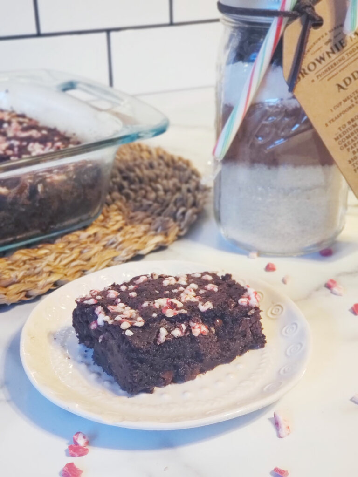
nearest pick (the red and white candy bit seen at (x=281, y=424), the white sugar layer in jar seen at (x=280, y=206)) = red and white candy bit
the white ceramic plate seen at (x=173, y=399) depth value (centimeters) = 50.4
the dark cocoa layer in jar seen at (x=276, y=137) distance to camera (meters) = 0.608
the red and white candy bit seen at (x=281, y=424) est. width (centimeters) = 0.7
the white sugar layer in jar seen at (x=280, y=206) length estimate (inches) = 3.6
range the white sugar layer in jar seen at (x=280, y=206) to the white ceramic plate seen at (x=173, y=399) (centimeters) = 18.5
